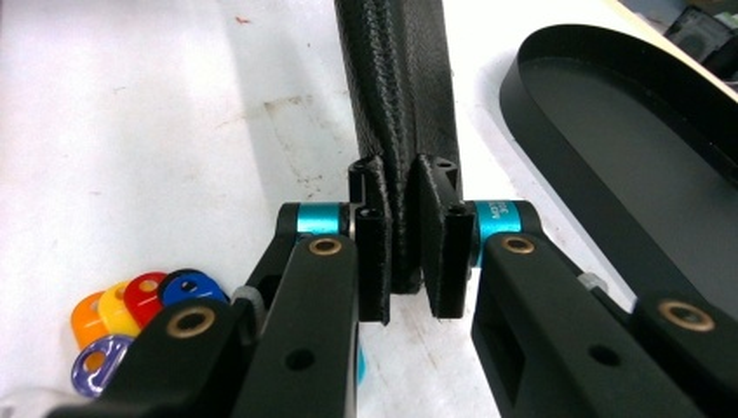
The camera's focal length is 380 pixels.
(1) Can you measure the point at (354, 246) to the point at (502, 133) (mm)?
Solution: It comes to 205 mm.
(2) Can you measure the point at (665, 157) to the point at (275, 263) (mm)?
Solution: It comes to 296 mm.
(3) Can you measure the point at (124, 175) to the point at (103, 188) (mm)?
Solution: It comes to 12 mm.
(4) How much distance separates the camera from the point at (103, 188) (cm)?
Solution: 18.4 cm.
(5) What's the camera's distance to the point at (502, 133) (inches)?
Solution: It's about 9.9 in away.
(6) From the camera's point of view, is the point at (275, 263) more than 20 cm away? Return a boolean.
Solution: False
